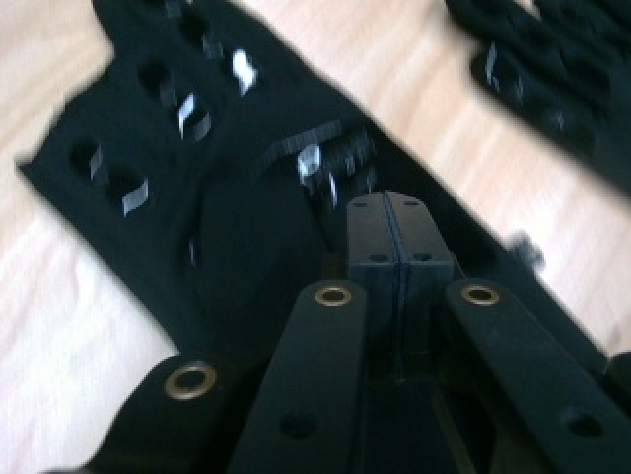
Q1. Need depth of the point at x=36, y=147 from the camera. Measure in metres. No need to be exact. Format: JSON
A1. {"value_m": 0.15}

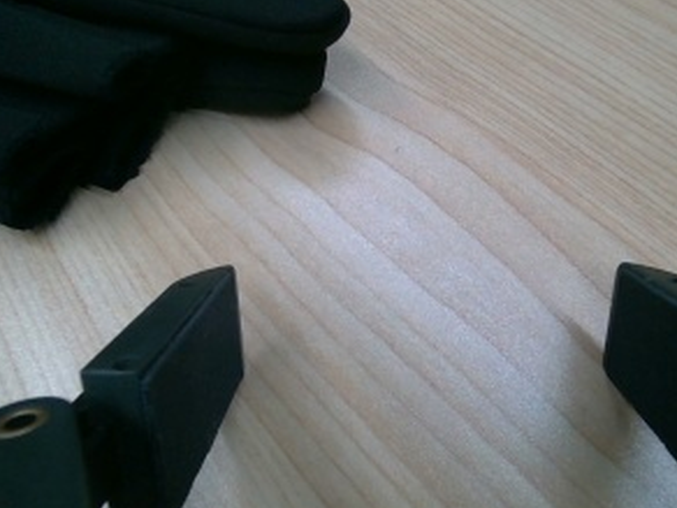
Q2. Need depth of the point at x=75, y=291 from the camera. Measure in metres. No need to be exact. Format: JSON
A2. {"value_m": 0.12}

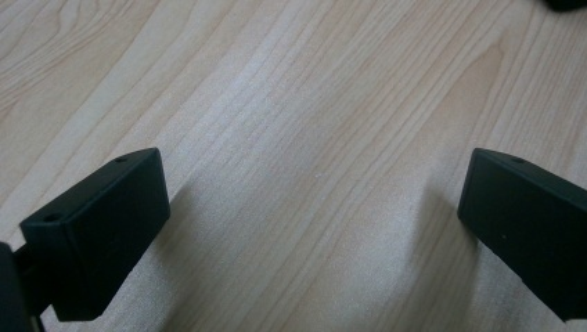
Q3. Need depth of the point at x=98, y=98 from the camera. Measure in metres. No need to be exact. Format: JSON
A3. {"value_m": 0.11}

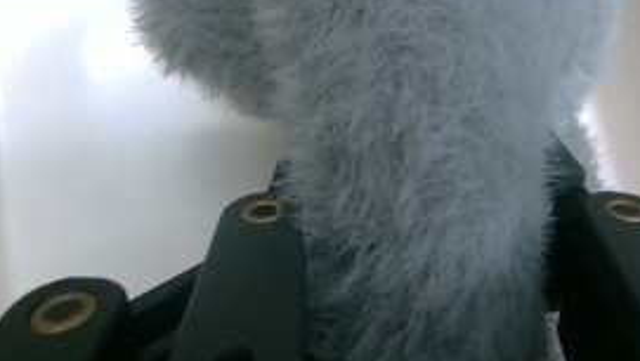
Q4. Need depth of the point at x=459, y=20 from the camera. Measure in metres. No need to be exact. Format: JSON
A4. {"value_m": 0.07}

